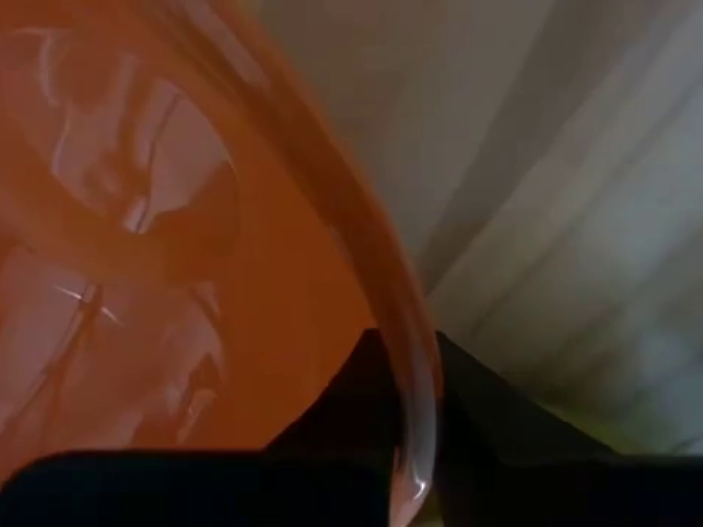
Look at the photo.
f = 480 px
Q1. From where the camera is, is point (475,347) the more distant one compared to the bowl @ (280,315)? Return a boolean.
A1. True

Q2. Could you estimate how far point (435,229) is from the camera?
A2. 15.9 cm

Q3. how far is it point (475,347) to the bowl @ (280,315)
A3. 8.3 cm

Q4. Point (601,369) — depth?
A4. 19.7 cm

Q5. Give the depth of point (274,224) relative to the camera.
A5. 14.9 cm

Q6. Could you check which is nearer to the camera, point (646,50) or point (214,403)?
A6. Point (646,50)

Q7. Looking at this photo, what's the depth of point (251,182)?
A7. 14.4 cm

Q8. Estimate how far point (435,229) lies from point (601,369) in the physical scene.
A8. 10.2 cm

